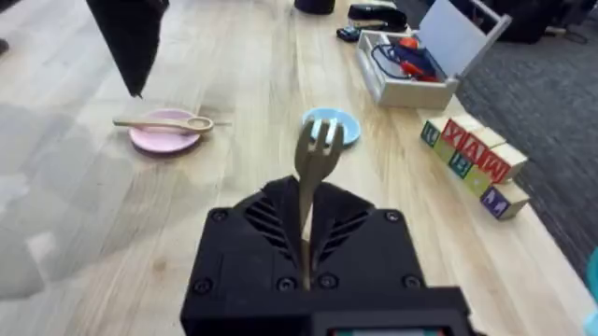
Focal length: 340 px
Input: The surface at column 112, row 201 — depth?
Output: 32.8 centimeters
Input: Please report the distance between the lens and the surface at column 26, row 284.
Output: 26.3 centimeters
Input: Checking: how far is the surface at column 26, row 284 from the surface at column 531, row 75?
Output: 343.2 centimeters
Input: I'd like to know which is nearer the camera: the surface at column 531, row 75 or the surface at column 8, row 69.
Output: the surface at column 8, row 69
Input: I need the actual distance from the surface at column 8, row 69 to the surface at column 112, row 201, not the on-screen one.
Output: 29.0 centimeters
Input: What's the distance to the surface at column 435, row 201 from the camera position?
Output: 39.2 centimeters
